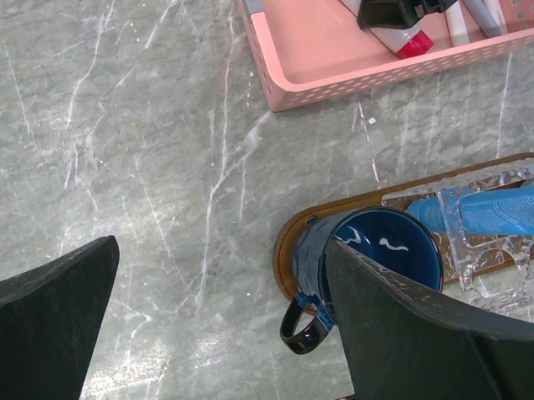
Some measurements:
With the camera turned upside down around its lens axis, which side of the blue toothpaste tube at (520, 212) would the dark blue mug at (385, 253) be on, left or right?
right
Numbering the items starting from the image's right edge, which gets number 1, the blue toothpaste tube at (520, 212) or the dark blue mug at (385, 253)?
the blue toothpaste tube
